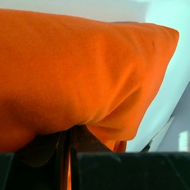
From the camera's viewpoint, is the orange cloth at (27, 73) closer in than point (101, 83)?

yes

From the camera's viewpoint, is point (114, 88) closer in than point (46, 88)?

no

From the camera's viewpoint, is point (189, 138) closer in than point (185, 48)?

yes

From the camera's viewpoint, is point (101, 90) closer in than point (134, 97)?

yes

Estimate the real-world distance between point (101, 83) and the orange cloth at (27, 73). Give it in centimetres. Roughly is fine. Leave out the unit.

4

how far is it point (185, 48) to point (189, 138)
Give it in centimetres. Roughly is fine. Leave out the unit.

22

